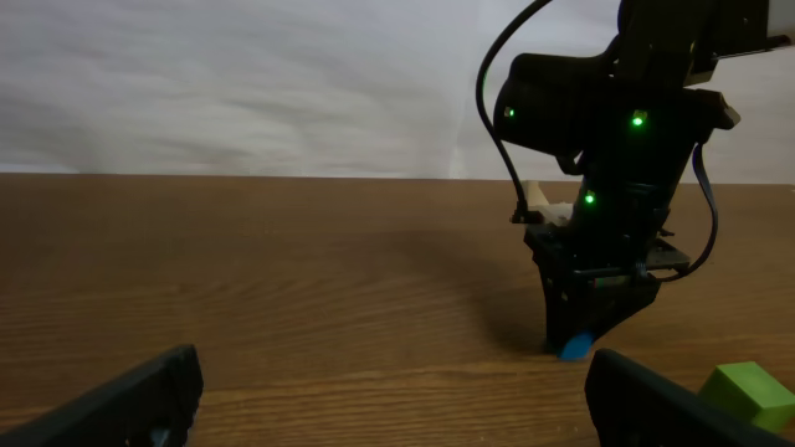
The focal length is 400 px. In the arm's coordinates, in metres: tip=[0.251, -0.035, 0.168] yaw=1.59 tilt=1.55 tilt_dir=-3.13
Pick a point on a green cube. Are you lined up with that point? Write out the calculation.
Green cube: at (740, 389)
Where the gripper would land if lowered straight down: below the picture
Error right in the picture ≈ 0.197 m
Error up in the picture ≈ 0.094 m
Picture right, in the arm's axes = (cos(yaw), sin(yaw)) = (cos(1.59), sin(1.59)) = (-0.019, 1.000)
Picture up, in the arm's axes = (-sin(yaw), cos(yaw)) = (-1.000, -0.019)
Move = error right * picture right + error up * picture up = 0.197 * (-0.019, 1.000) + 0.094 * (-1.000, -0.019) = (-0.098, 0.195) m
New position = tip + move = (0.251, -0.035) + (-0.098, 0.195) = (0.153, 0.160) m
Distance to move = sqrt((-0.098)^2 + 0.195^2) = 0.218 m
Lined up (within 0.02 m)? 0.218 >= 0.02, so no
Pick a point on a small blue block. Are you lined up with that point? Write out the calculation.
Small blue block: at (575, 349)
Where the gripper would land if lowered straight down: below the picture
Error right in the picture ≈ 0.166 m
Error up in the picture ≈ 0.194 m
Picture right, in the arm's axes = (cos(yaw), sin(yaw)) = (cos(1.59), sin(1.59)) = (-0.019, 1.000)
Picture up, in the arm's axes = (-sin(yaw), cos(yaw)) = (-1.000, -0.019)
Move = error right * picture right + error up * picture up = 0.166 * (-0.019, 1.000) + 0.194 * (-1.000, -0.019) = (-0.197, 0.162) m
New position = tip + move = (0.251, -0.035) + (-0.197, 0.162) = (0.054, 0.127) m
Distance to move = sqrt((-0.197)^2 + 0.162^2) = 0.255 m
Lined up (within 0.02 m)? 0.255 >= 0.02, so no
